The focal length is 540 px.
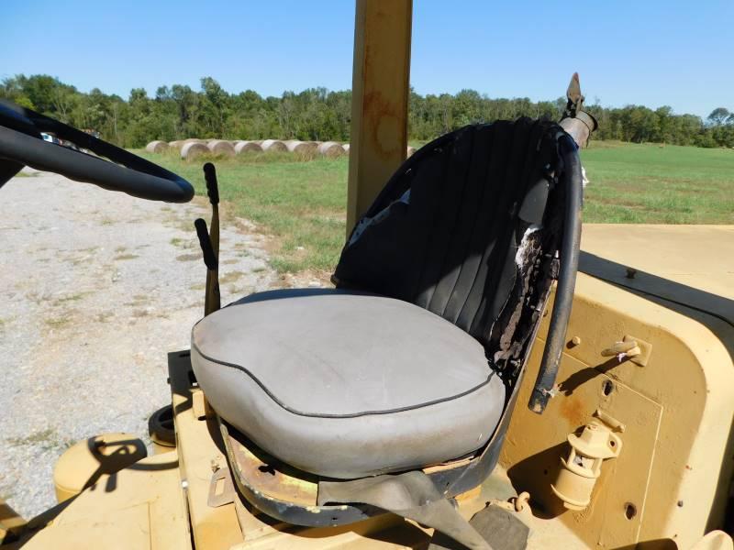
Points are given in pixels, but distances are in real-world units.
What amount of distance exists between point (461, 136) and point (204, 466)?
1108 mm

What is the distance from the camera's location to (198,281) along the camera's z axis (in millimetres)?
5645

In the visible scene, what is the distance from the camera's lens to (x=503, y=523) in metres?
1.22

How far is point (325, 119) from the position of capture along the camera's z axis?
3909cm

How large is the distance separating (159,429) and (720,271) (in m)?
1.98

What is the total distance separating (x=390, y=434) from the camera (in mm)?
957

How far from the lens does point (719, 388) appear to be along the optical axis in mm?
1050

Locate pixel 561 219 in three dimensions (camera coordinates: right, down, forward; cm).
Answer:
(42, -12, 115)

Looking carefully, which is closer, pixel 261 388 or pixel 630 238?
pixel 261 388

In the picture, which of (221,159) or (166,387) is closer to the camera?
(166,387)

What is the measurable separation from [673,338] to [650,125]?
163 ft

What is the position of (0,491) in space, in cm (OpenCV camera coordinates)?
(-164, 97, 241)

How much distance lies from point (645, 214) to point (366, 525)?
9926mm

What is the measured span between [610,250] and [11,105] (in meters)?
1.74

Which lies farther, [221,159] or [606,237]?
[221,159]

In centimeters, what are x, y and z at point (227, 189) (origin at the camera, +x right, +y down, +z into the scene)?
(-340, -208, 1305)

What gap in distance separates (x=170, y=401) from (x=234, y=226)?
570 cm

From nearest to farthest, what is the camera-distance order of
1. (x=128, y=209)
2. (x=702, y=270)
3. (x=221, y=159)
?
(x=702, y=270), (x=128, y=209), (x=221, y=159)

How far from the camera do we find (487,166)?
1.43m

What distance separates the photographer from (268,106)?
47.7 m

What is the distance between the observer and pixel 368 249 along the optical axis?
5.50 ft

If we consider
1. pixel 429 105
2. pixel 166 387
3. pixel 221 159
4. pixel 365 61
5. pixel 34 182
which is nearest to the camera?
pixel 365 61

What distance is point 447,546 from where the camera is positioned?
1.04 meters
